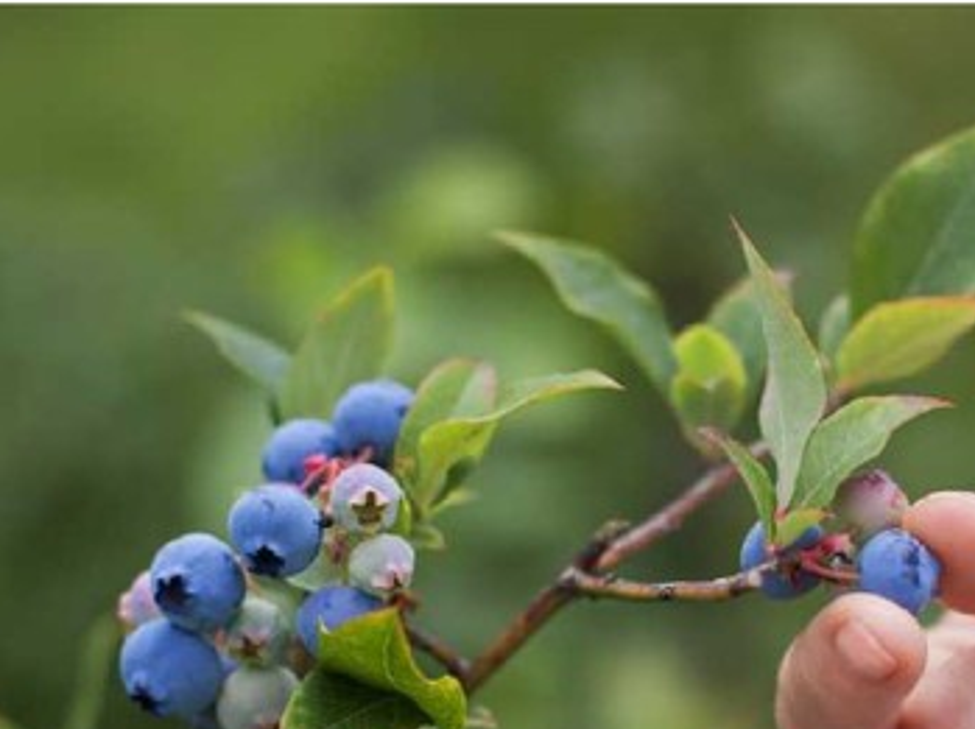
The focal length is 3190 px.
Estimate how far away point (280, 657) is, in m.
0.495
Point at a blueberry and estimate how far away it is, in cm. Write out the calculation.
Location: (169, 671)
Opposite edges: (124, 643), (216, 696)
Apparent size = √((216 - 124)² + (696 - 643)²) = 106 px
Real size ≈ 1.6 cm
Depth = focal length · real size / apparent size = 3190 · 1.6 / 106 = 48.2 cm
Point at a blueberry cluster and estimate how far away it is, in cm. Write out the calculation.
Location: (275, 573)
Opposite edges: (157, 713), (409, 389)
Apparent size = √((409 - 157)² + (713 - 389)²) = 410 px
Real size ≈ 6.3 cm
Depth = focal length · real size / apparent size = 3190 · 6.3 / 410 = 49.0 cm
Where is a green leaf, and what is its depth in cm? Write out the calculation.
Location: (786, 375)
Opposite edges: (744, 236), (789, 504)
Apparent size = √((789 - 744)² + (504 - 236)²) = 272 px
Real size ≈ 4.0 cm
Depth = focal length · real size / apparent size = 3190 · 4.0 / 272 = 46.9 cm
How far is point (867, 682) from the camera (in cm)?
50.4
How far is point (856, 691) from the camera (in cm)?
50.8
